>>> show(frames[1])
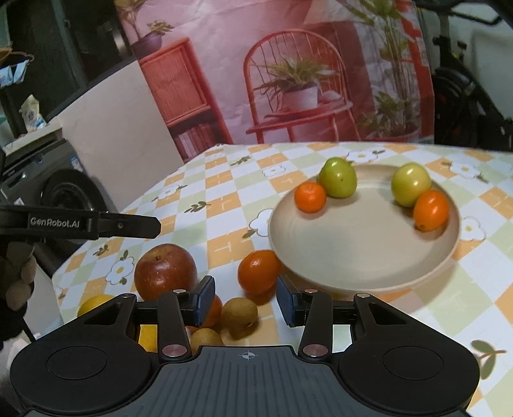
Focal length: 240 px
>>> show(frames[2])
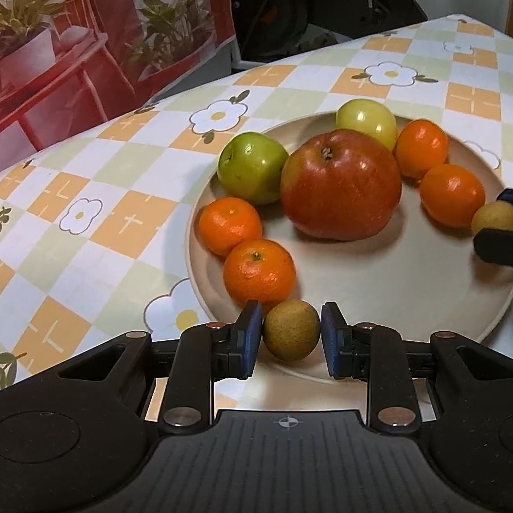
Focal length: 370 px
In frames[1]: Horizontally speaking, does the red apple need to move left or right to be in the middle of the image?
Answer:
right
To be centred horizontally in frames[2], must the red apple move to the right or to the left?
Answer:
left
